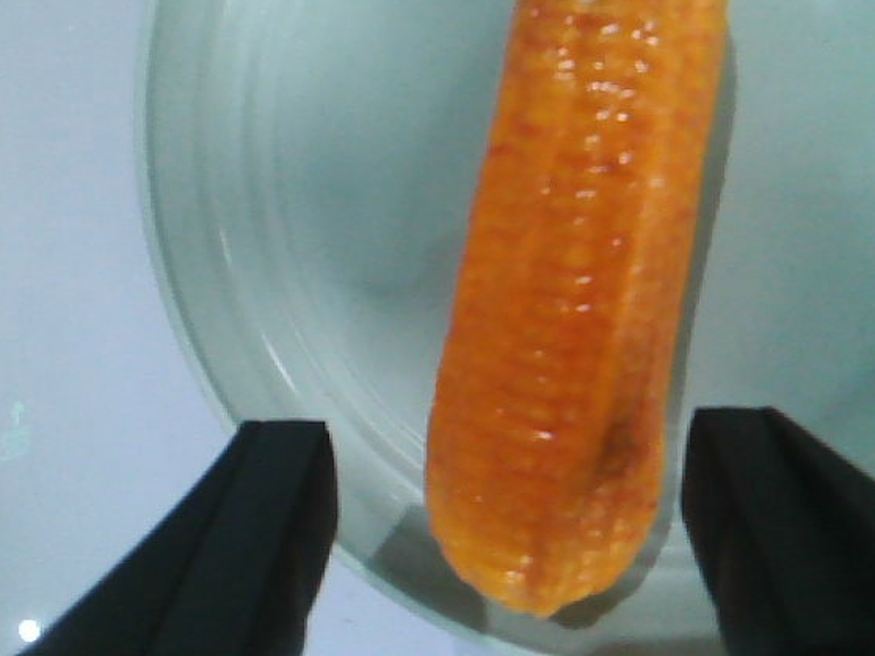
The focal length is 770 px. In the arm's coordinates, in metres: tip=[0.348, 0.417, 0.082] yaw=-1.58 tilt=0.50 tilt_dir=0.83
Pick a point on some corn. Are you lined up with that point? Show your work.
Corn: at (552, 382)
Going straight down, the gripper lands at: (533, 454)
Offset right in the picture ≈ 0.004 m
Offset up in the picture ≈ 0.012 m
Picture right, in the arm's axes = (cos(yaw), sin(yaw)) = (cos(-1.58), sin(-1.58)) = (-0.009, -1.000)
Picture up, in the arm's axes = (-sin(yaw), cos(yaw)) = (1.000, -0.009)
Move = offset right × picture right + offset up × picture up = 0.004 × (-0.009, -1.000) + 0.012 × (1.000, -0.009) = (0.012, -0.004) m
Goal = tip + move = (0.348, 0.417) + (0.012, -0.004) = (0.360, 0.413) m
Distance to move = √(0.012² + (-0.004)²) = 0.013 m
Lined up (within 0.02 m)? 0.013 < 0.02, so yes
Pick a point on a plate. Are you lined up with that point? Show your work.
Plate: at (330, 35)
Going straight down, the gripper lands at: (533, 454)
Offset right in the picture ≈ -0.057 m
Offset up in the picture ≈ 0.081 m
Picture right, in the arm's axes = (cos(yaw), sin(yaw)) = (cos(-1.58), sin(-1.58)) = (-0.009, -1.000)
Picture up, in the arm's axes = (-sin(yaw), cos(yaw)) = (1.000, -0.009)
Move = offset right × picture right + offset up × picture up = -0.057 × (-0.009, -1.000) + 0.081 × (1.000, -0.009) = (0.082, 0.056) m
Goal = tip + move = (0.348, 0.417) + (0.082, 0.056) = (0.430, 0.473) m
Distance to move = √(0.082² + 0.056²) = 0.099 m
Lined up (within 0.02 m)? 0.099 ≥ 0.02, so no
